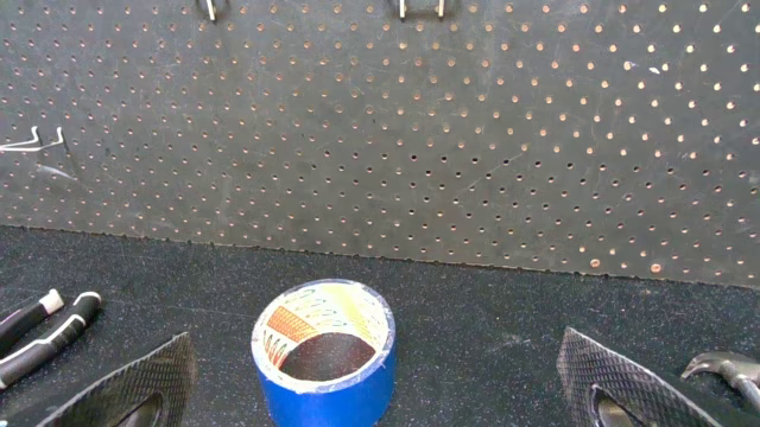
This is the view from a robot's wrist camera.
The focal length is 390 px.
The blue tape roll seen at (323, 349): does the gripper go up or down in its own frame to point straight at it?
Shift down.

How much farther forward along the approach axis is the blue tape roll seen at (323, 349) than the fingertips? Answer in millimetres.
134 millimetres.

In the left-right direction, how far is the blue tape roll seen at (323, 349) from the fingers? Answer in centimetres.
4.3 centimetres left, approximately.

